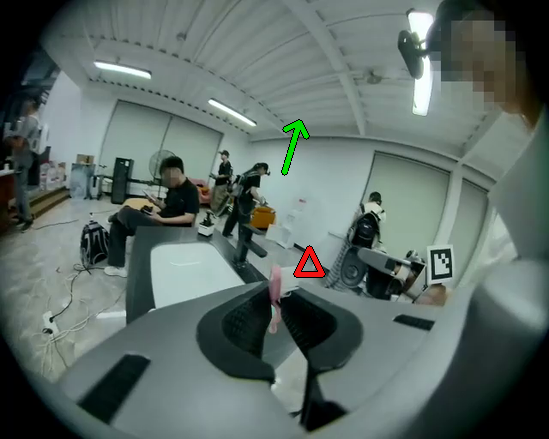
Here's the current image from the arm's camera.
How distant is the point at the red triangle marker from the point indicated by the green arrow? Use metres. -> 3.2
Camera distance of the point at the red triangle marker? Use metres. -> 2.5
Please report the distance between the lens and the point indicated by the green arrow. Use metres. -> 2.6
